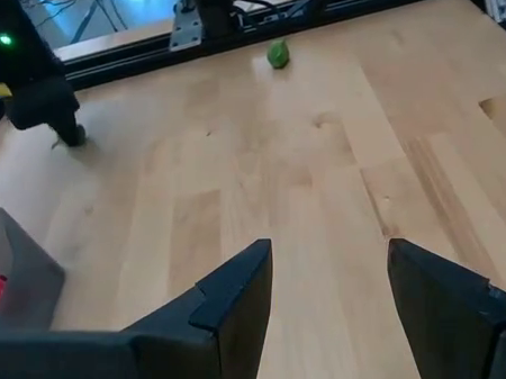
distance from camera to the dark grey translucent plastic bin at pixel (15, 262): 27.9 centimetres
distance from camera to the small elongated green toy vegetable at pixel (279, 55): 47.8 centimetres
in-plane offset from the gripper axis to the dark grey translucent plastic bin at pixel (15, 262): left 23.0 centimetres, down 8.7 centimetres
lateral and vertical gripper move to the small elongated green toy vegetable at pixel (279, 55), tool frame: left 3.7 centimetres, up 6.8 centimetres
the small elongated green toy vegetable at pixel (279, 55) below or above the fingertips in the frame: above
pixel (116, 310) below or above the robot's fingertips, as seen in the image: below
